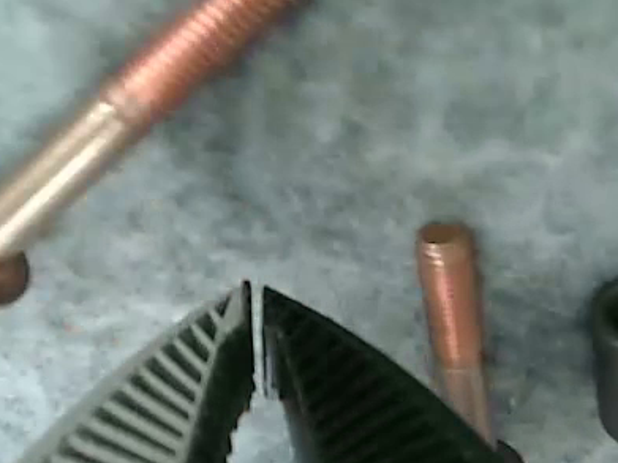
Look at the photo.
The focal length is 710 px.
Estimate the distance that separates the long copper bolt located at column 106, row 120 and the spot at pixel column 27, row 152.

2 cm

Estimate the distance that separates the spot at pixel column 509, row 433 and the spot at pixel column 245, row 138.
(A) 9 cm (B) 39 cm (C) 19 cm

(A)

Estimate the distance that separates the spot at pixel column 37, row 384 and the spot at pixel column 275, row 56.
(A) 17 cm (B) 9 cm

(B)

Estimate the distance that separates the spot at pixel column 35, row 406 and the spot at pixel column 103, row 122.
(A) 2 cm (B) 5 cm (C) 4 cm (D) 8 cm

(D)

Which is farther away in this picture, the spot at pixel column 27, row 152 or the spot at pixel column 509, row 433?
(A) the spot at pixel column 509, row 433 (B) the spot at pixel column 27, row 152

(A)

